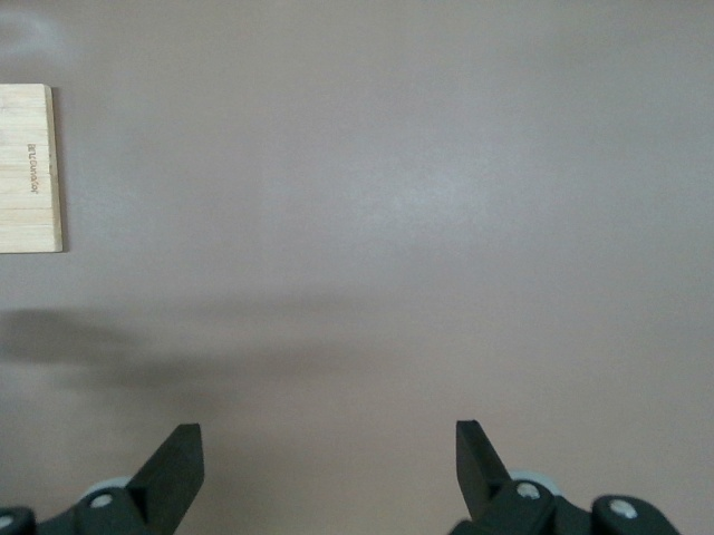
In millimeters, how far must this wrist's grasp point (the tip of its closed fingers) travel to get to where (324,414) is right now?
524

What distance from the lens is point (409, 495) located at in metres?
0.671

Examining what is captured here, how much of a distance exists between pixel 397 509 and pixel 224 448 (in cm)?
28.6

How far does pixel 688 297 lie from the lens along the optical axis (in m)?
0.644

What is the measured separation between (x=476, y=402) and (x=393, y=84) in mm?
490

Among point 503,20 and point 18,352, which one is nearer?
point 503,20

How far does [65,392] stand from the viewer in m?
0.656

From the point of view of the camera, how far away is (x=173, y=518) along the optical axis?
123mm

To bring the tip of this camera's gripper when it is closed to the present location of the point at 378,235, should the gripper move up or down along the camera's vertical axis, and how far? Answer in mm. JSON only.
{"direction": "up", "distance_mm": 109}

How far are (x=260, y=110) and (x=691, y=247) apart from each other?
668mm

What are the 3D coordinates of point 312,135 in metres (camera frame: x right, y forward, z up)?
(-0.068, 0.624, 0.194)

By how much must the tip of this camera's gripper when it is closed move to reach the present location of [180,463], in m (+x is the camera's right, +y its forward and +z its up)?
(-0.045, -0.031, -0.001)

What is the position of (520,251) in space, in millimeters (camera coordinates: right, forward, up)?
(238, 639, 27)

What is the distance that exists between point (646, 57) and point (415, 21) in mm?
336

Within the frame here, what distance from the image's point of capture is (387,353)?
0.652 meters

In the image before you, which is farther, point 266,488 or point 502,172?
point 266,488

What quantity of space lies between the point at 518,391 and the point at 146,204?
0.624 m

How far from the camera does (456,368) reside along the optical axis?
25.74 inches

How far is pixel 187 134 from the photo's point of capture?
62.4 cm

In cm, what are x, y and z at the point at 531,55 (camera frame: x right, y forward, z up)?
(24.7, 61.4, 30.8)

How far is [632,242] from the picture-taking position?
2.091 ft

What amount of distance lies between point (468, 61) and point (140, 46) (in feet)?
1.545

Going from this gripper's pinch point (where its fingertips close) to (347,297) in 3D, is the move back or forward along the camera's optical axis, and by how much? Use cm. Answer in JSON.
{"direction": "forward", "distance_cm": 48.1}

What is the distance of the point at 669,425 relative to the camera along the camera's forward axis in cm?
66.1
